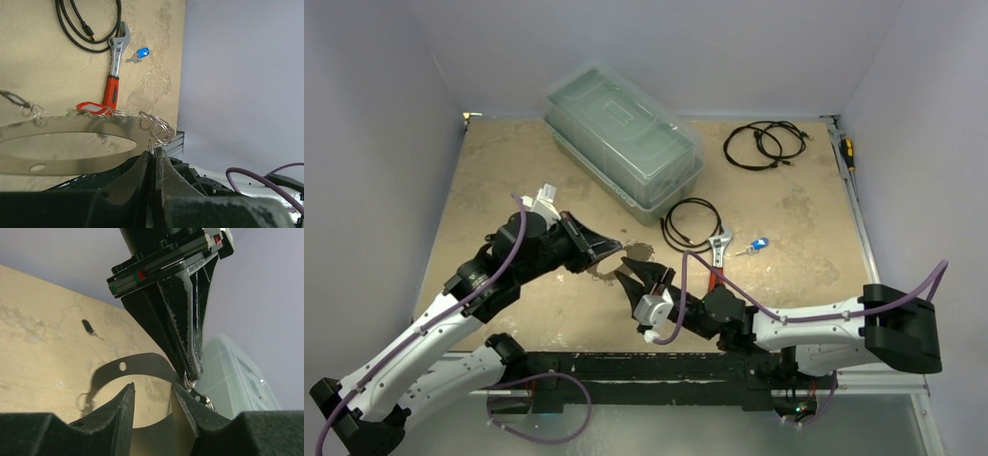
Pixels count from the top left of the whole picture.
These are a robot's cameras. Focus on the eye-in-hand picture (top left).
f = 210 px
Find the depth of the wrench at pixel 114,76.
44.8 centimetres
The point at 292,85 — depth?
63.0 centimetres
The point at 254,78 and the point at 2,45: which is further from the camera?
the point at 254,78
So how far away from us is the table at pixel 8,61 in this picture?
29.3 centimetres
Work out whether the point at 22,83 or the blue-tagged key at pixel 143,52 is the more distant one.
the blue-tagged key at pixel 143,52
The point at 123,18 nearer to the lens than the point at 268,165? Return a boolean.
true
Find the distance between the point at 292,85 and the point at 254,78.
11.5 centimetres
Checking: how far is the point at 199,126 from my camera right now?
80.9 centimetres
